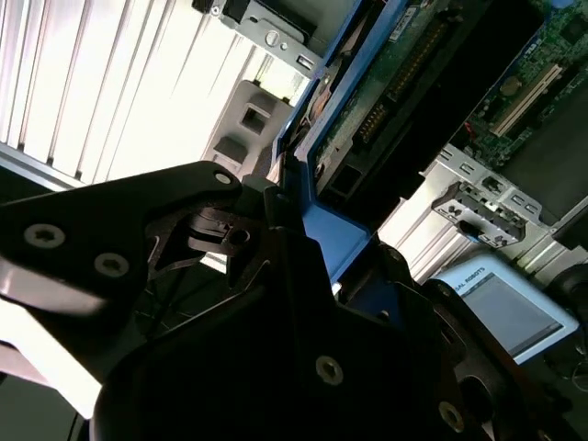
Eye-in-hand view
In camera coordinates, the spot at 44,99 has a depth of 451 mm.
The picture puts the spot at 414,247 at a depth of 527 mm.
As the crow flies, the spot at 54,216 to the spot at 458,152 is 272 mm.
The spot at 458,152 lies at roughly 274 mm from the camera.
